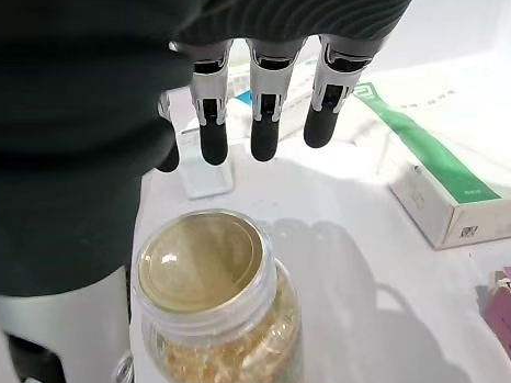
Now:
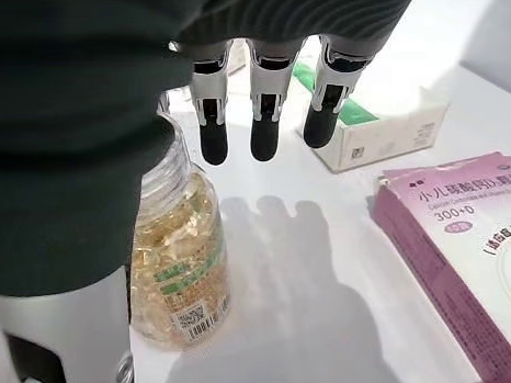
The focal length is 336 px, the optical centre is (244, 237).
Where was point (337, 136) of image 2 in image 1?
[443, 212]
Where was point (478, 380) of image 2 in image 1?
out of view
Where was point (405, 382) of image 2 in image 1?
out of view
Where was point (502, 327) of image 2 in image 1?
out of view
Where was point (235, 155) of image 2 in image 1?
[320, 214]
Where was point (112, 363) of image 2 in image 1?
on the gripper
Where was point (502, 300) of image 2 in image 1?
out of view
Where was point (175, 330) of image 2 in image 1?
out of view
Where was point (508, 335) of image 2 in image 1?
out of view
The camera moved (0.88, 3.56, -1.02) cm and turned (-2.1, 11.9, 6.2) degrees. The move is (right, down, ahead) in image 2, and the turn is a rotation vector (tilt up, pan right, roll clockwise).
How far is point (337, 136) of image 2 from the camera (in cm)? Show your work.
Match in image 1: (443, 212)
Lens distortion: small
With the camera's turn undone = (443, 212) rotated by (2.1, -11.9, -6.2) degrees = (355, 186)
Disparity in y = 186 - 136 = 50 px
Pixels from centre = 186 - 237 = -51 px
Depth = (focal length * move down - pixels from centre * move ahead) / disparity = (336 * 3.56 - (-51) * (-1.02)) / 50 = (1196.16 - 52.02) / 50 = 1144.14 / 50 = 22.9 cm
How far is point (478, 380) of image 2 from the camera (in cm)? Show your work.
Match in image 1: out of view, so can't triangulate
Depth by eye ≈ 14.8 cm
